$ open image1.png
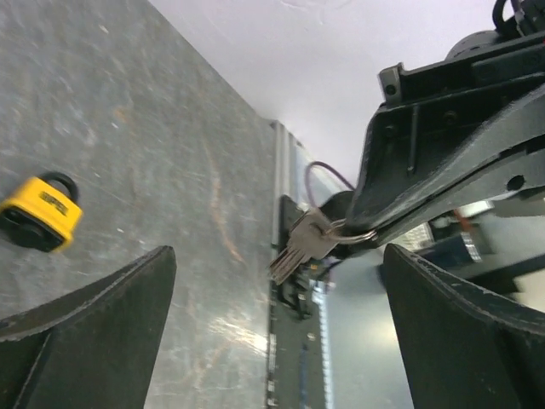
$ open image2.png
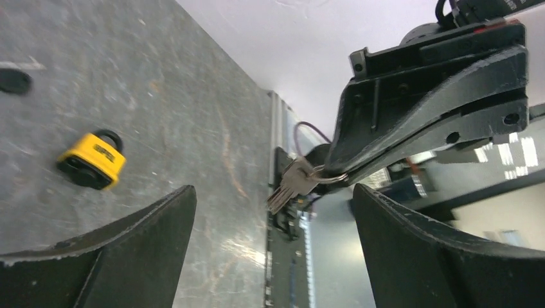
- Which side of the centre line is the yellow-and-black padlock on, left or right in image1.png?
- Left.
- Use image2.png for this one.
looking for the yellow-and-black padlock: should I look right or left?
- Left.
